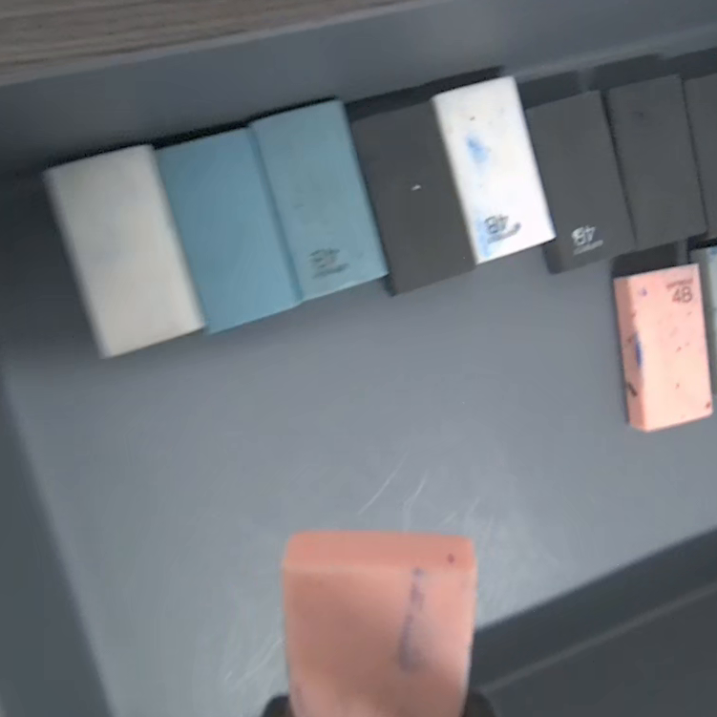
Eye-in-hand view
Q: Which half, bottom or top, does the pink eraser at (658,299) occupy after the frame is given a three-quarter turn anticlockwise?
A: bottom
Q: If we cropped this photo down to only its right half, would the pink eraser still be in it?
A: yes
